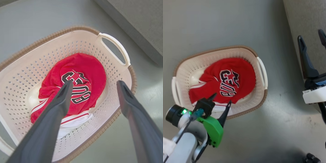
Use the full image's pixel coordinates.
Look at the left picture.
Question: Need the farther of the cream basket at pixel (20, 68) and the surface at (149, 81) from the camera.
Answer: the surface at (149, 81)

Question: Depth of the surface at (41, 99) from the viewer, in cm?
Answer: 33.3 cm

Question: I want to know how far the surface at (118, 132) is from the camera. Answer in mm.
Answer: 359 mm

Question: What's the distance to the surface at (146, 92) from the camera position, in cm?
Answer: 41.2 cm

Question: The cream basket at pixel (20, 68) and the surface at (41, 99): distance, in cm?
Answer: 10.9 cm

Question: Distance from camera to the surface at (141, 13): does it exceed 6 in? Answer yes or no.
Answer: yes

